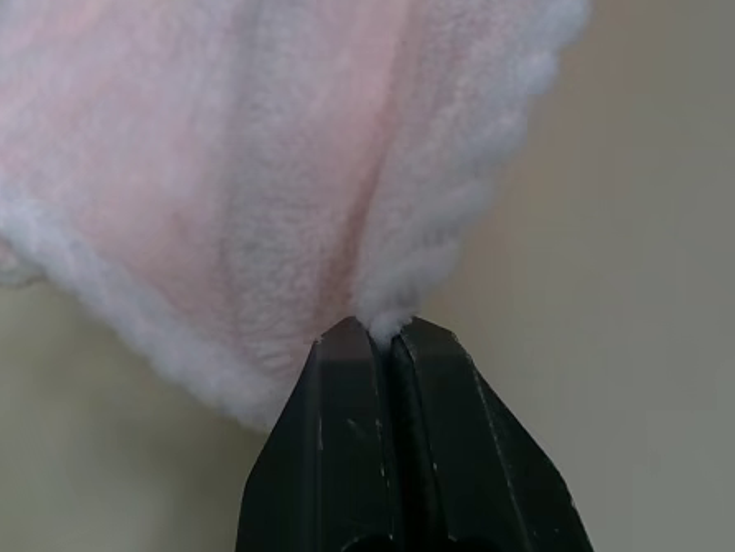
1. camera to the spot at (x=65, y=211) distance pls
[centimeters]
12.1 cm
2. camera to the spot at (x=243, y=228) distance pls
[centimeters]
11.0 cm
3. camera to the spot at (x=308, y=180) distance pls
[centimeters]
10.7 cm
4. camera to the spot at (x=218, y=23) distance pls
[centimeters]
12.7 cm
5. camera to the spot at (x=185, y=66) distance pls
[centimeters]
12.8 cm
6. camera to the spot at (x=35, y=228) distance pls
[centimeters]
11.9 cm
